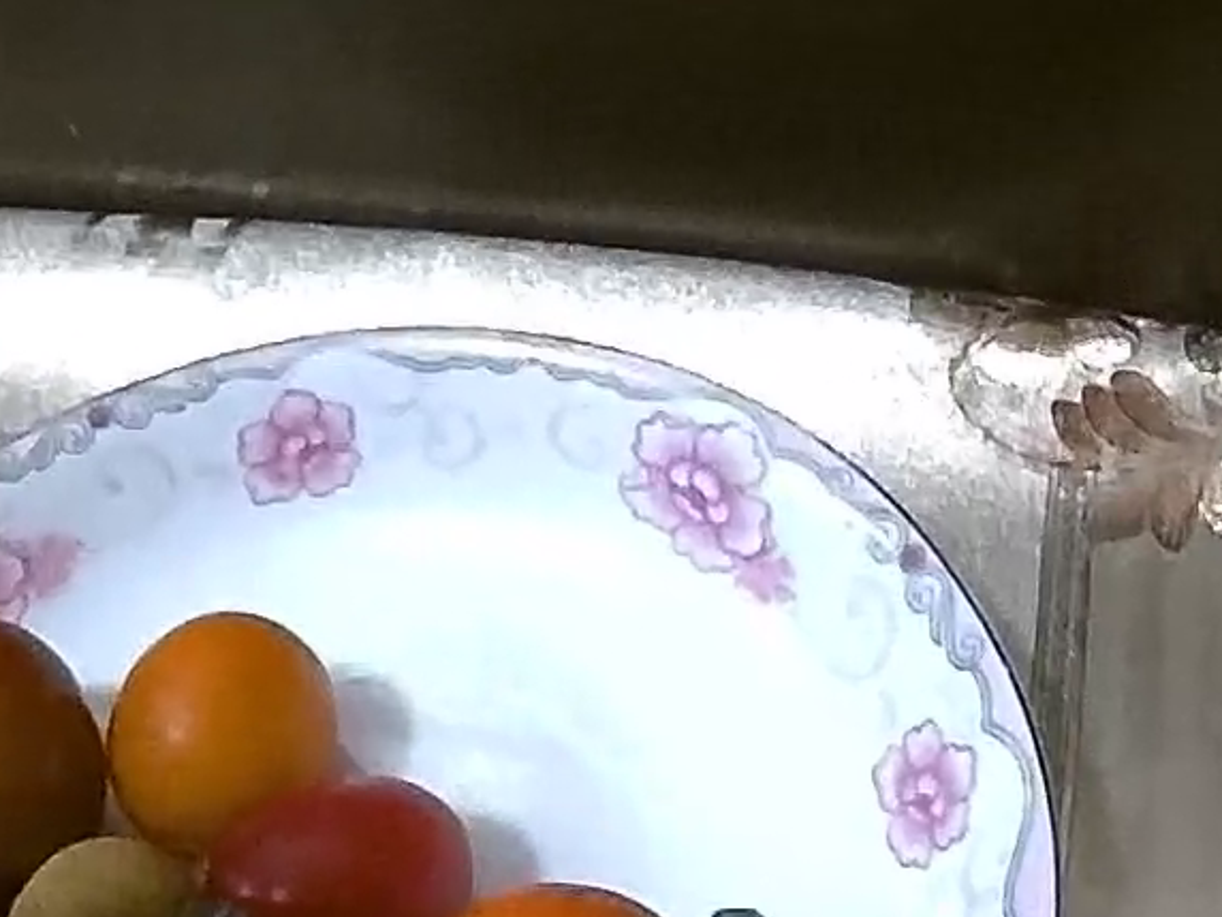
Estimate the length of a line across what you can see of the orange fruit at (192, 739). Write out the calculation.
Actual size ≈ 3.2 cm
Edges: (113, 787), (320, 664)
Size in pixels = sqrt((320 - 113)^2 + (787 - 664)^2) = 241 px
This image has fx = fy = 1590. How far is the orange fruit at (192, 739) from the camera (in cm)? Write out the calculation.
Depth = focal length * actual size / size in pixels = 1590 * 3.2 / 241 = 21.1 cm
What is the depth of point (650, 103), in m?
0.253
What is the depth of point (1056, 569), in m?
0.232
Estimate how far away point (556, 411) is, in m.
0.234
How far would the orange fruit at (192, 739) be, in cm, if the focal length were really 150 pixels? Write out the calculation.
Depth = focal length * actual size / size in pixels = 150 * 3.2 / 241 = 2.0 cm
